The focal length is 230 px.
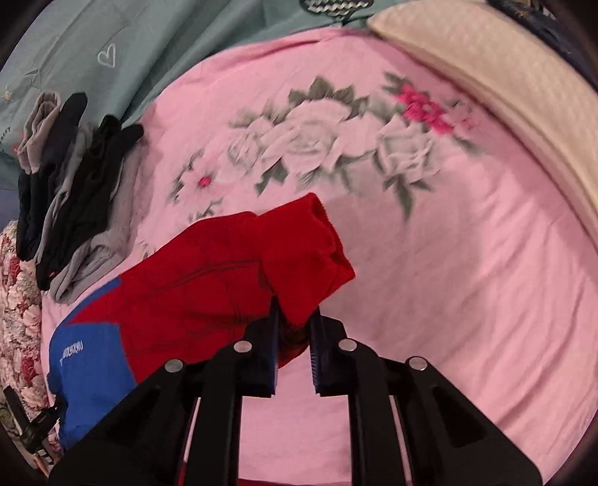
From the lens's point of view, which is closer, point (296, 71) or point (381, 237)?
point (381, 237)

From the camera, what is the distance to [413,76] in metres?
0.211

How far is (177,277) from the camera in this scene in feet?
0.573

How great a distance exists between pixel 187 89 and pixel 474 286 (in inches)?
16.95

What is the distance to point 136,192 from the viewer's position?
252 millimetres

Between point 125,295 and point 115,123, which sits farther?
point 115,123

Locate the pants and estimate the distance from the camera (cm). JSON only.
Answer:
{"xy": [209, 292], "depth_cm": 16.3}

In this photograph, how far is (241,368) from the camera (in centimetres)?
7.0

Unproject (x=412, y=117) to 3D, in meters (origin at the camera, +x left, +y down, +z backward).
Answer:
(-0.121, -0.131, -0.190)

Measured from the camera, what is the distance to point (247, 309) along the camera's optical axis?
15.2 centimetres

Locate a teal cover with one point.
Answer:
(131, 45)

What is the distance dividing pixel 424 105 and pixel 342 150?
0.412 feet

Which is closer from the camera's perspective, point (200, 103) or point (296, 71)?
point (296, 71)

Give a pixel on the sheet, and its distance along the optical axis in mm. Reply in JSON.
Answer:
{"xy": [467, 280], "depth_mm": 129}

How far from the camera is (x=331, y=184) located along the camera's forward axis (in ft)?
0.603

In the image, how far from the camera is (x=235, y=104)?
0.251 metres

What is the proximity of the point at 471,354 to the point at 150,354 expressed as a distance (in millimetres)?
255

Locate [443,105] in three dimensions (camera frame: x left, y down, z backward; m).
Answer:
(-0.177, -0.165, -0.195)

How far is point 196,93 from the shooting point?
0.902ft

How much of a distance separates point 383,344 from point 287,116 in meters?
0.231
